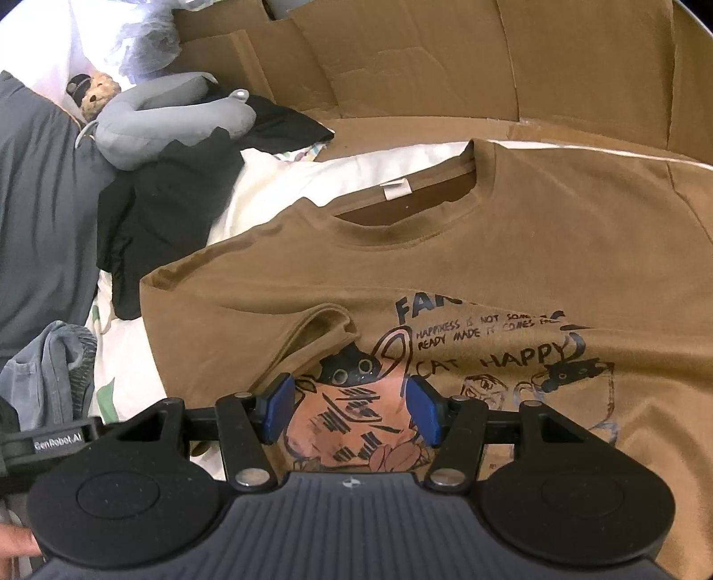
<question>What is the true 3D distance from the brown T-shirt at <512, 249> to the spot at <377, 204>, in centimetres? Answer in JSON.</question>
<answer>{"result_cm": 13.4}</answer>
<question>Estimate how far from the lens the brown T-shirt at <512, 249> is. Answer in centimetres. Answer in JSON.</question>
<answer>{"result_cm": 22.1}</answer>
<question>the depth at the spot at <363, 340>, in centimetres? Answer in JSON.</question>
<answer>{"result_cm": 21.5}</answer>
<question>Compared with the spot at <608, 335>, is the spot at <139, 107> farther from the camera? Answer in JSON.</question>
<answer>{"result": true}</answer>
